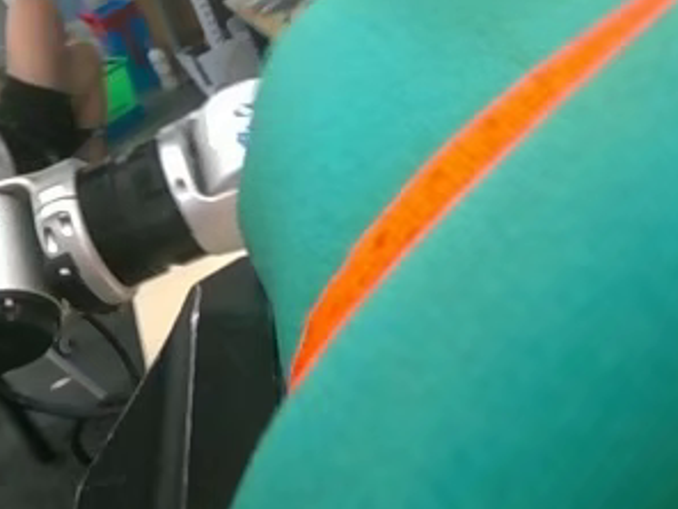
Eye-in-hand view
What's the depth of the point at [434, 81] in this frame?
(A) 11.3 centimeters
(B) 6.7 centimeters
Answer: B
How far is the point at [605, 63] from me, looking through this camera?
(A) 2.5 centimeters
(B) 1.2 centimeters
(C) 5.5 centimeters
Answer: C
From where the camera is, is the point at [214, 232] the more distant one compared to the point at [340, 166]?
(A) No
(B) Yes
Answer: B
Please estimate how far the point at [434, 81] lies from the point at [340, 166]. (in cm)
Answer: 0.9 centimeters
How far is the point at [605, 63] located from the point at [214, 232]?
(A) 17.0 centimeters
(B) 31.2 centimeters
(C) 57.3 centimeters
(D) 105.2 centimeters
Answer: B
I'd like the distance from the camera to the point at [108, 285].
(A) 16.8 centimeters
(B) 36.1 centimeters
(C) 77.7 centimeters
(D) 167.4 centimeters
Answer: B
How far do you reckon the point at [264, 333] is from the point at [647, 322]?
(A) 3.4 centimeters
(B) 7.3 centimeters
Answer: A
Who is nearer to the camera, the point at [647, 322] or the point at [264, 333]?
(A) the point at [264, 333]
(B) the point at [647, 322]
Answer: B
